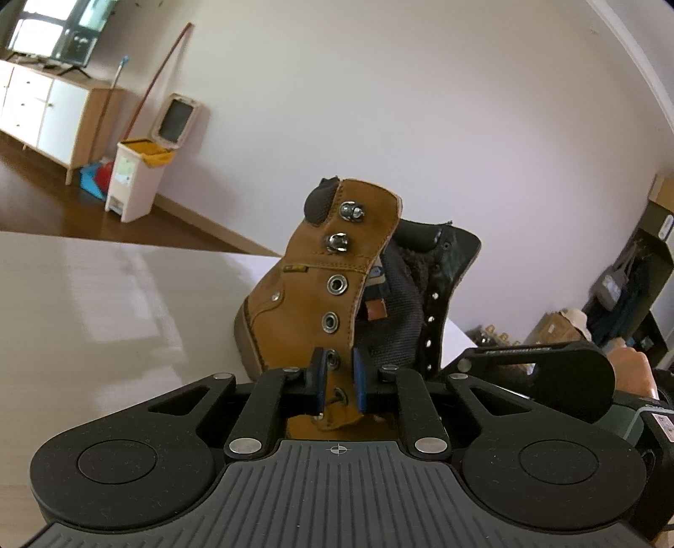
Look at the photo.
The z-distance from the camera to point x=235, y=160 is 160.4 cm.
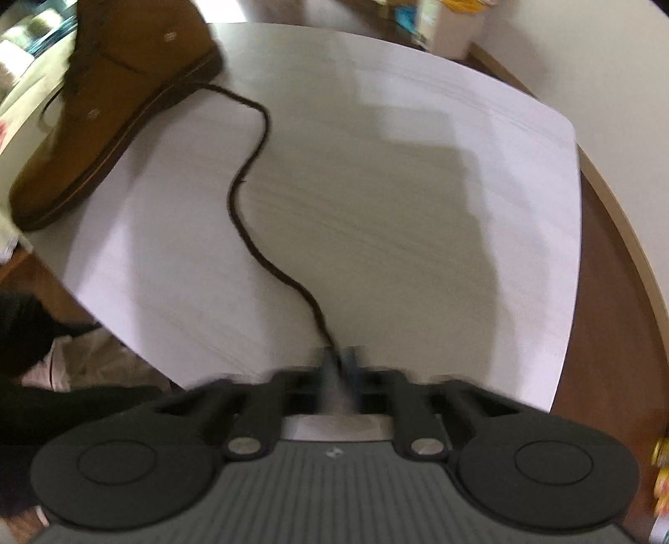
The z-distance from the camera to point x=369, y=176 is 24.2 cm.
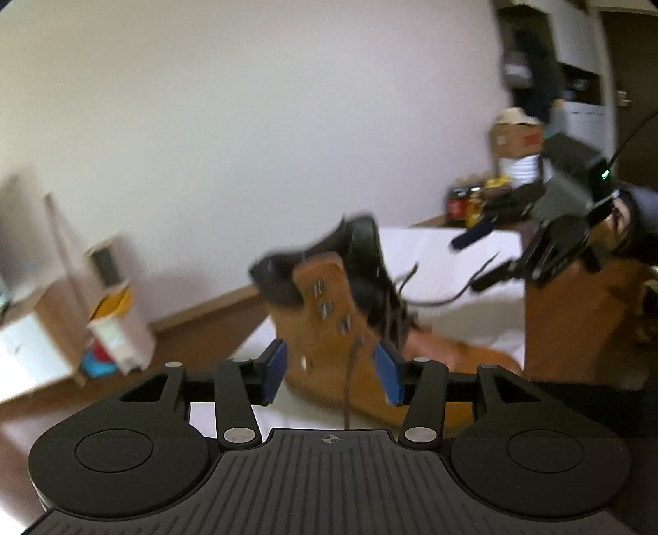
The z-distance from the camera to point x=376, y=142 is 186.8 cm.
